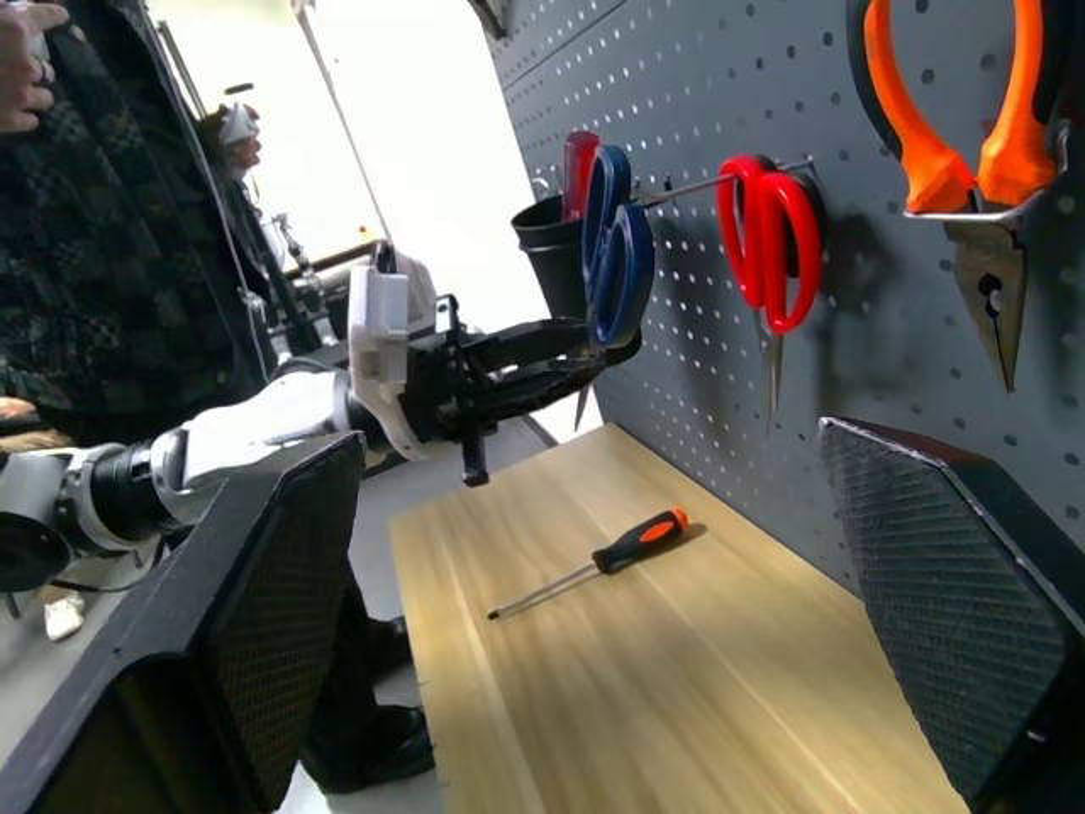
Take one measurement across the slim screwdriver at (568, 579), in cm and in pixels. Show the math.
Physical size ≈ 17.4 cm
Edges: (497, 618), (686, 516)
Size in pixels = √((686 - 497)² + (618 - 516)²) = 215 px
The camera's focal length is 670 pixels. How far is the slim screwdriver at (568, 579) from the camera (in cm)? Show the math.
Distance from the camera = focal length · physical size / size in pixels = 670 · 17.4 / 215 = 54.2 cm
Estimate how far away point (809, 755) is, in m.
0.335
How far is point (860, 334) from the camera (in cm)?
32.3
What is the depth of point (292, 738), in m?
0.073
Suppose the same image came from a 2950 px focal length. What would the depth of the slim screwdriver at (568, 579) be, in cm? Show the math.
Distance from the camera = focal length · physical size / size in pixels = 2950 · 17.4 / 215 = 238.7 cm
